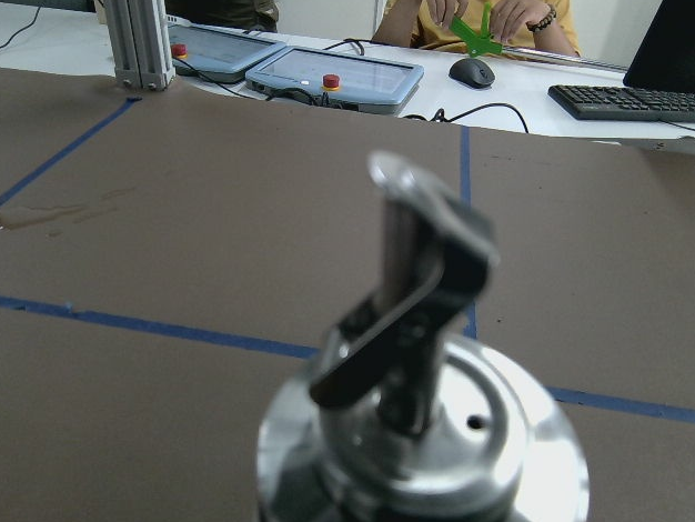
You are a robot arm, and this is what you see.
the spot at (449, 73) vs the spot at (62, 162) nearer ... spot at (62, 162)
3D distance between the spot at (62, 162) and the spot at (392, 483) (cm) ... 47.4
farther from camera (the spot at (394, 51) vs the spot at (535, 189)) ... spot at (394, 51)
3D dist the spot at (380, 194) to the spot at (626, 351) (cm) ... 24.5
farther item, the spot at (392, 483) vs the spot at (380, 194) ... spot at (380, 194)
